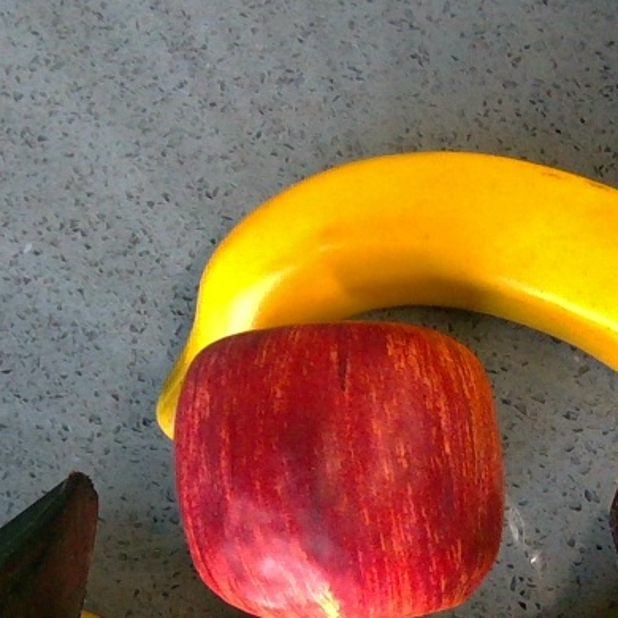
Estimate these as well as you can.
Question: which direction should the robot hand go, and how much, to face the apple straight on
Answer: 0.0 cm to the left and 0.3 cm up.

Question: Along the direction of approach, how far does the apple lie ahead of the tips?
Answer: Roughly 1.0 cm.

